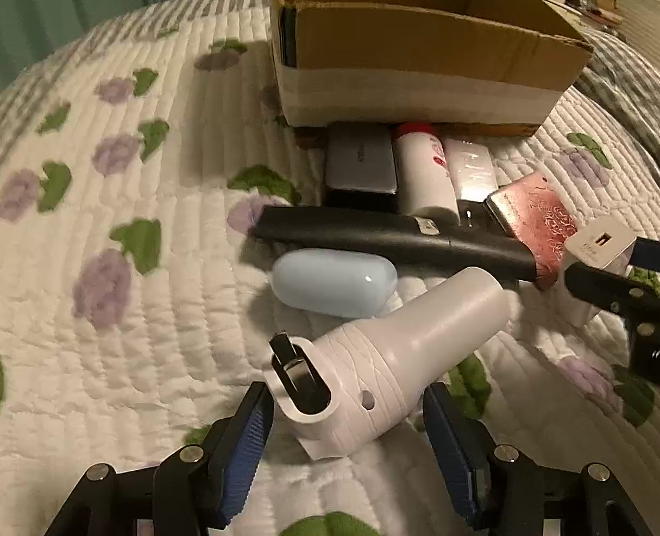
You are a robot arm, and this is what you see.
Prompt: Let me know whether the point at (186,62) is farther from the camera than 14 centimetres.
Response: yes

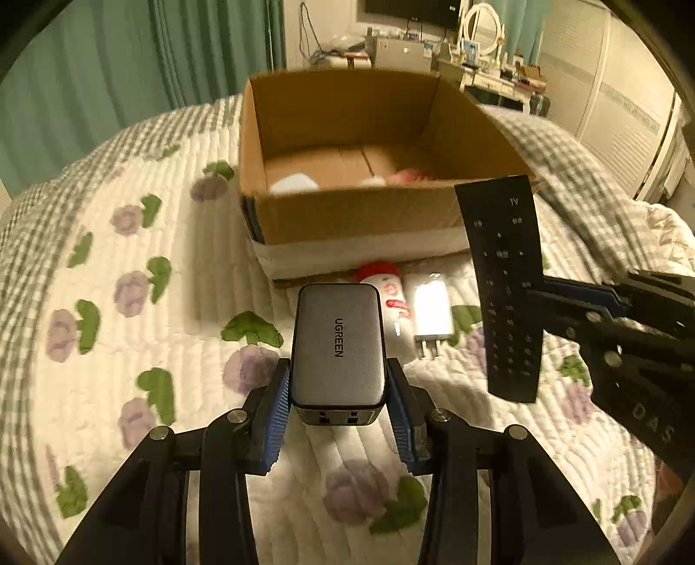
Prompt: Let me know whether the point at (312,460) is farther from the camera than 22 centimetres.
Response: no

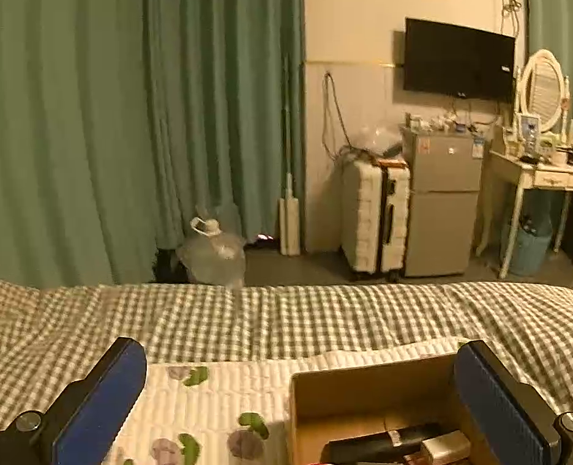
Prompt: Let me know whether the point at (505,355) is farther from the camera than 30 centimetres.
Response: yes

